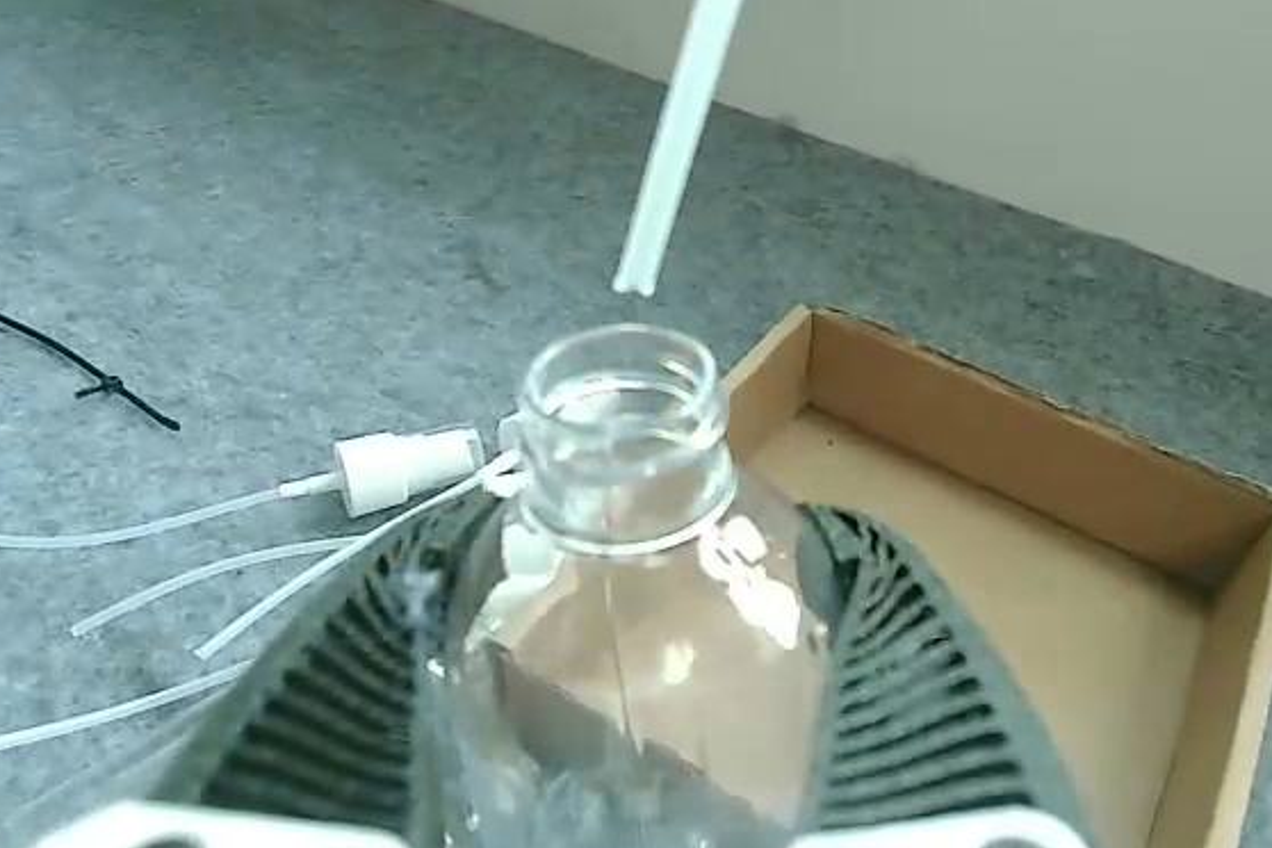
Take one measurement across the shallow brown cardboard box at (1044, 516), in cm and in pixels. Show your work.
True span ≈ 15.7 cm
Edge pixels: (868, 322), (1259, 751)
Span in pixels = √((1259 − 868)² + (751 − 322)²) = 580 px
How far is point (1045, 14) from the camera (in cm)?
43.1
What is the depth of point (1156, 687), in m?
0.281
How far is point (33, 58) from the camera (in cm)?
52.7
